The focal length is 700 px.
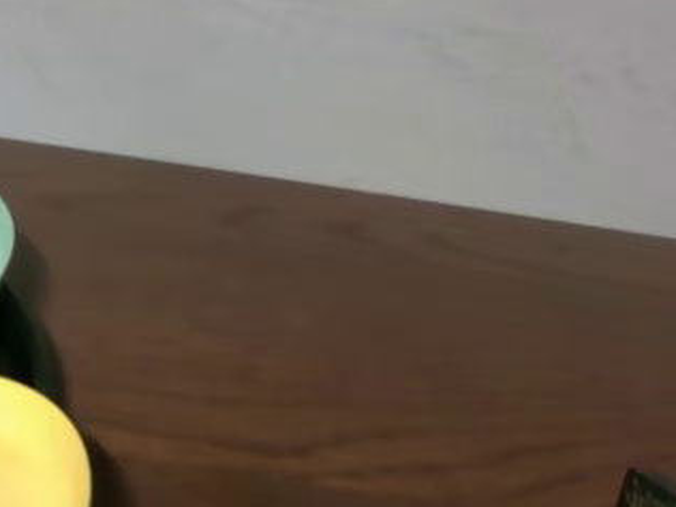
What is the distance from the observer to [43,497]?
0.220 metres

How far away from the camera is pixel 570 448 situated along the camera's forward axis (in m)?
0.347

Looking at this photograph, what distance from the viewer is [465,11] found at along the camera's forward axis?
519 mm

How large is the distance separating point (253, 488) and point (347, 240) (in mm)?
216

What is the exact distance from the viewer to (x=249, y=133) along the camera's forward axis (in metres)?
0.569

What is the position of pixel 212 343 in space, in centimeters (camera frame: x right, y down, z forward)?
(-6.6, 4.7, 35.7)

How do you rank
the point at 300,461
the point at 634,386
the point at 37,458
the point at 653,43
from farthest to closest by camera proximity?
the point at 653,43 → the point at 634,386 → the point at 300,461 → the point at 37,458

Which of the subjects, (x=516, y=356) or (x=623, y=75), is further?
(x=623, y=75)

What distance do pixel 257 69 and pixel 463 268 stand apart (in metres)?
0.222

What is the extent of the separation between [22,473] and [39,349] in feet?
0.349

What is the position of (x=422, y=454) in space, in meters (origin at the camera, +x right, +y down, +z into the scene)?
(0.038, 0.092, 0.322)

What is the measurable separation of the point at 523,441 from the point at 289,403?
11.4 centimetres

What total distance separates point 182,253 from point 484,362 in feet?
0.613

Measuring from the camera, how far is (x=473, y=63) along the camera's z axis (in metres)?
0.539

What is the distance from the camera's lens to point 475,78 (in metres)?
0.545

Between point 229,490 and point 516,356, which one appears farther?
point 516,356

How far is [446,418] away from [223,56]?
33.2 centimetres

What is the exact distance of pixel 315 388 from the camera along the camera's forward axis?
0.344m

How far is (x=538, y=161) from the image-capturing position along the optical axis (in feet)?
1.910

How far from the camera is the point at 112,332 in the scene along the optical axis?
34.7 cm

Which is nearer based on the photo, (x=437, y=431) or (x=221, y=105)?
(x=437, y=431)

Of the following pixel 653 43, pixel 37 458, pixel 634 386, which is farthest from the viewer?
pixel 653 43

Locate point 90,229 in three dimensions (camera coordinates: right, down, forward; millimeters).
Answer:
(-155, -15, 422)
